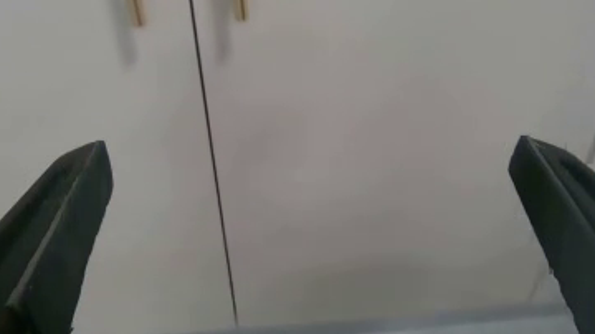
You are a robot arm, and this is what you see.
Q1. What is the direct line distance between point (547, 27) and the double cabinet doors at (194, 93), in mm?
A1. 326 mm.

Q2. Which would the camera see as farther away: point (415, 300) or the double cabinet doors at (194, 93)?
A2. Point (415, 300).

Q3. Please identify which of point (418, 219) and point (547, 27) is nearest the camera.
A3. Point (547, 27).

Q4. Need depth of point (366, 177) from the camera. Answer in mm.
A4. 584 mm.

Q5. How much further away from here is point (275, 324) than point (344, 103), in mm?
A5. 221 mm.

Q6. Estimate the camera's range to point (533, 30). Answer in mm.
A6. 494 mm.

